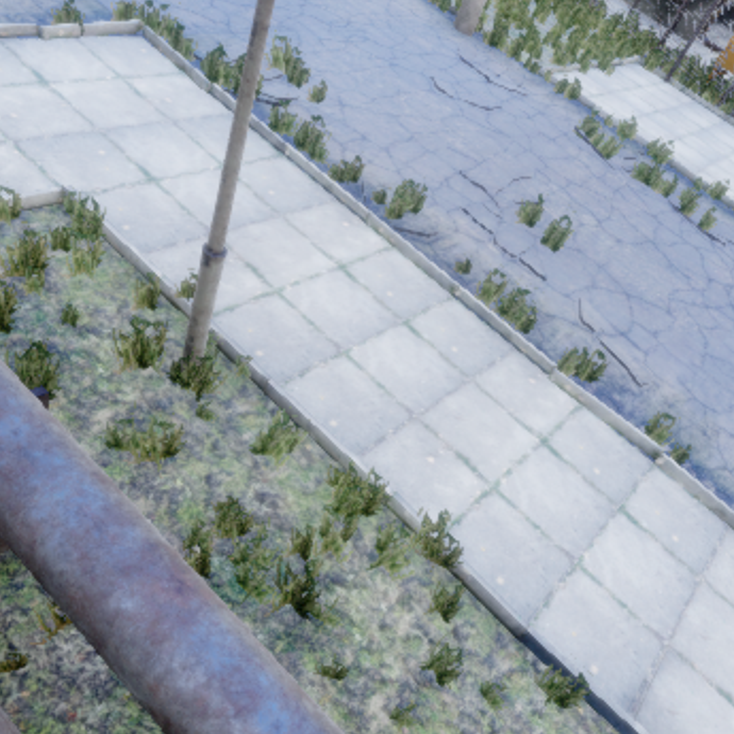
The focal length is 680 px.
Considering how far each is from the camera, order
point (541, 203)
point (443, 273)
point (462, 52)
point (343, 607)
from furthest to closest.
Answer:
1. point (462, 52)
2. point (541, 203)
3. point (443, 273)
4. point (343, 607)

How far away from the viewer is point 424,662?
15.0 feet

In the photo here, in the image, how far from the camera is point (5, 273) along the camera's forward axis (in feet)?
20.0

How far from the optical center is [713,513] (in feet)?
23.0

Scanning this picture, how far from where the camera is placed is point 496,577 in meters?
5.49

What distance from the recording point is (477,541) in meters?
5.71

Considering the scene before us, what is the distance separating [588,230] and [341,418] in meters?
6.54

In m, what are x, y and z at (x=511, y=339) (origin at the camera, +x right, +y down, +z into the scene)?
(1.71, -0.29, 7.93)

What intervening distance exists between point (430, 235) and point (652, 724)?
607 cm

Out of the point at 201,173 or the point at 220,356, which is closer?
the point at 220,356

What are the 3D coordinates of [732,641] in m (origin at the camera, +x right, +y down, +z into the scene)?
(3.34, 2.50, 5.82)

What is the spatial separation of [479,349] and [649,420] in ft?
6.83

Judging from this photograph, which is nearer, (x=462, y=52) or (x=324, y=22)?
(x=324, y=22)

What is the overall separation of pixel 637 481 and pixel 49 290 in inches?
235

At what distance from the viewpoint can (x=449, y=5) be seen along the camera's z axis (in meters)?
16.4

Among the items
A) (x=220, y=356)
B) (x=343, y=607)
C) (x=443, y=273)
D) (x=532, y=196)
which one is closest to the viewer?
(x=343, y=607)

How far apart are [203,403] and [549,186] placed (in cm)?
801

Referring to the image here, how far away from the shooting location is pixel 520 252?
953 centimetres

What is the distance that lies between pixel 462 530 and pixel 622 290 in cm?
563

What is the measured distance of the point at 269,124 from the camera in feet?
31.2

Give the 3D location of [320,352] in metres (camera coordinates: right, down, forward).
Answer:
(-0.44, -0.12, 6.77)

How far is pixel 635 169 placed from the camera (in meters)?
13.2

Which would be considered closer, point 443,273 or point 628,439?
point 628,439
